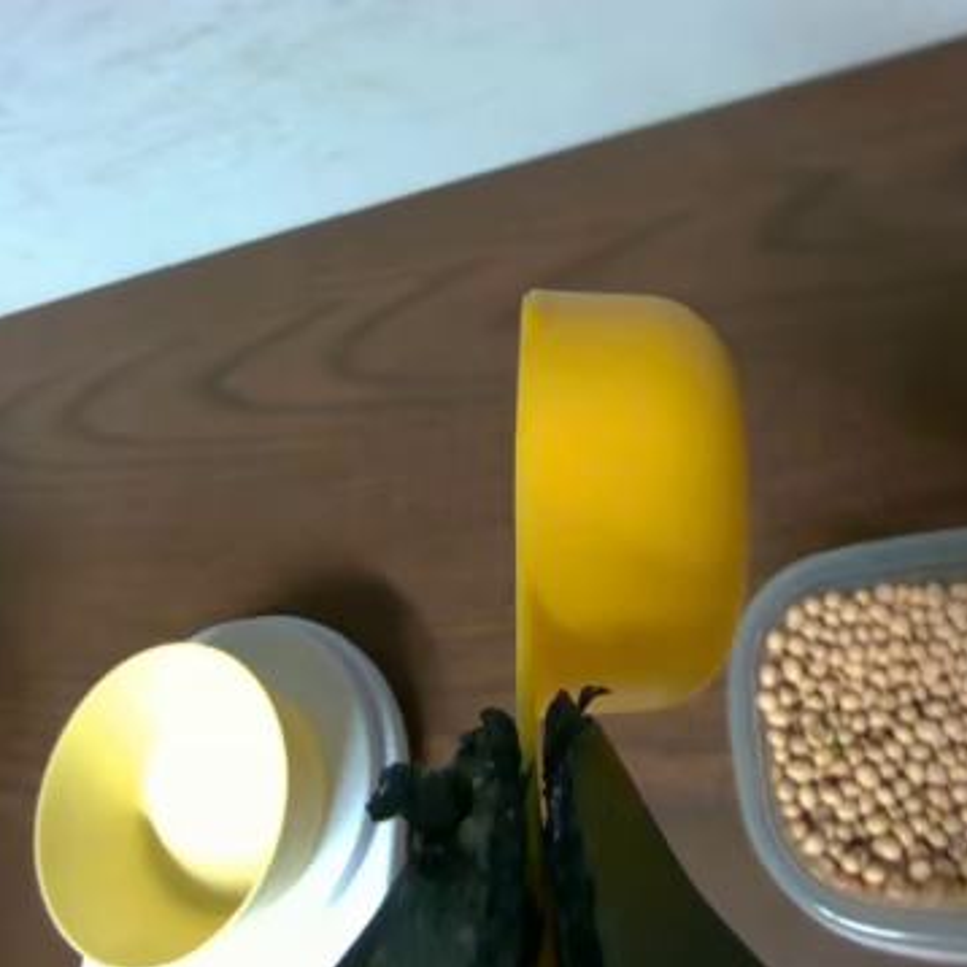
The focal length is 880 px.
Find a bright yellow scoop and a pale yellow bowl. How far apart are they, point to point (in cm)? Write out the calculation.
Bright yellow scoop: pixel (633, 498), depth ≈ 10.1 cm
Pale yellow bowl: pixel (182, 781), depth ≈ 37.6 cm
Gap across the image ≈ 20.0 cm
Depth gap = 37.6 - 10.1 = 27.5 cm
Straight-line distance = sqrt(gap across the image^2 + depth gap^2) = sqrt(20.0^2 + 27.5^2) = 34.0 cm
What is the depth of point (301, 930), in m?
0.35
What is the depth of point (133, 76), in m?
0.45
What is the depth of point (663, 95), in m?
0.46
